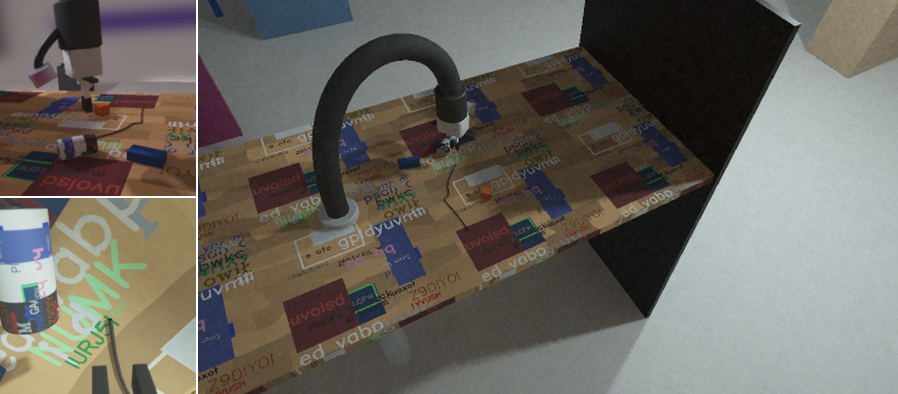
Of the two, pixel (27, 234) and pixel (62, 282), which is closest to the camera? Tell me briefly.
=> Checking pixel (27, 234) against pixel (62, 282), the one with less depth is pixel (27, 234).
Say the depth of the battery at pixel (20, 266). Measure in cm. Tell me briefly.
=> The range from the camera to the battery at pixel (20, 266) is 9.3 centimetres.
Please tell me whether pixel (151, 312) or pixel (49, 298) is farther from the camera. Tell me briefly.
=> Of pixel (151, 312) and pixel (49, 298), the one sitting further away is pixel (151, 312).
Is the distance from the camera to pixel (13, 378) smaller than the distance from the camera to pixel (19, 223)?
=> No
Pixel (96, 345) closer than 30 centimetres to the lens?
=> Yes
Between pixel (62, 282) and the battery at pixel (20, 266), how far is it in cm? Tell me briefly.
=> distance from the battery at pixel (20, 266) to pixel (62, 282) is roughly 4.0 centimetres
